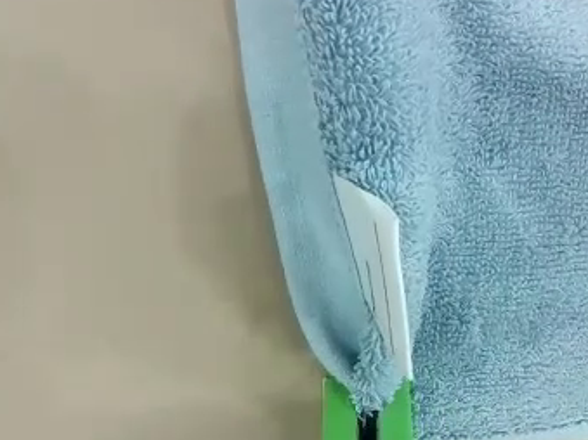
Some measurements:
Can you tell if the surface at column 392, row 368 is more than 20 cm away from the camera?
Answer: No.
